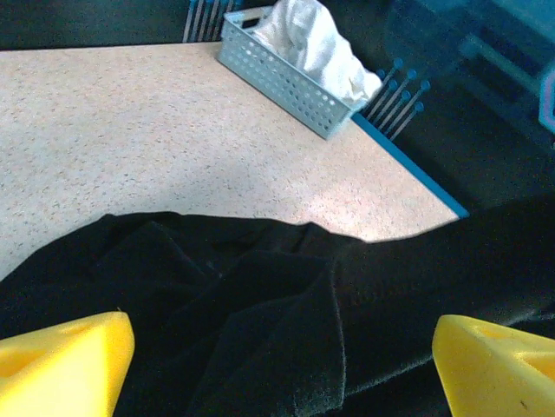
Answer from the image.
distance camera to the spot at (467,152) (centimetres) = 67.0
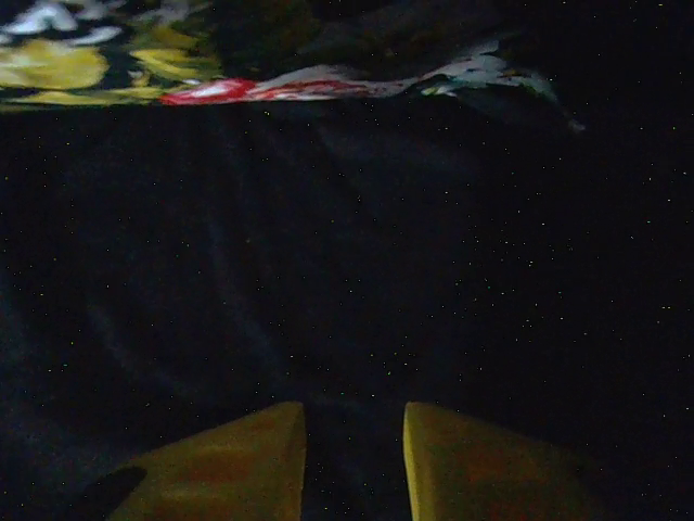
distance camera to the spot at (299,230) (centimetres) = 18.1
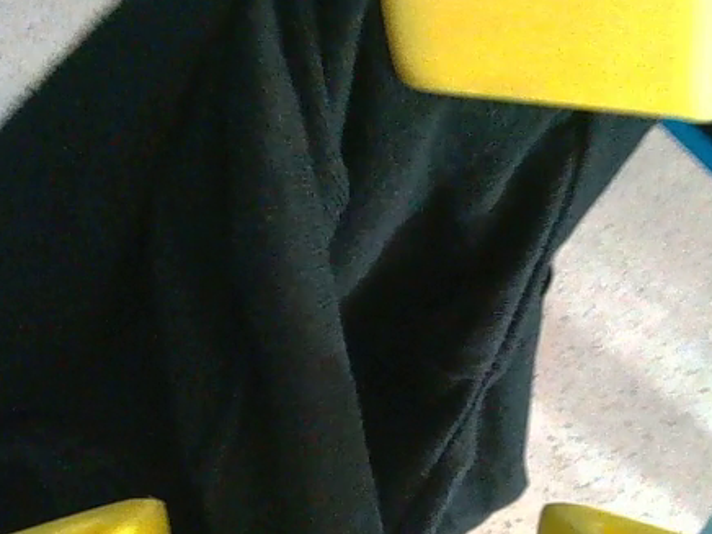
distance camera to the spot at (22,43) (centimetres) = 42.3
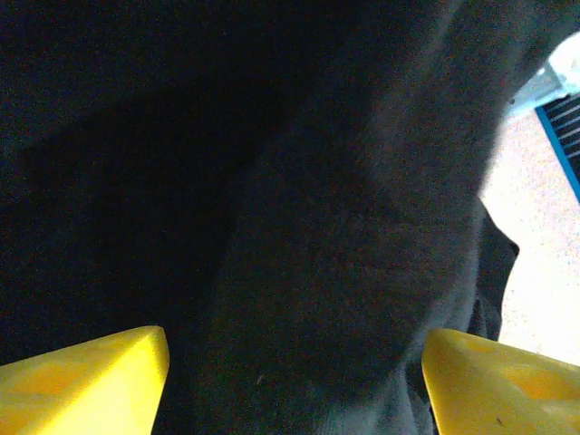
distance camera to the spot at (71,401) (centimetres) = 5.7
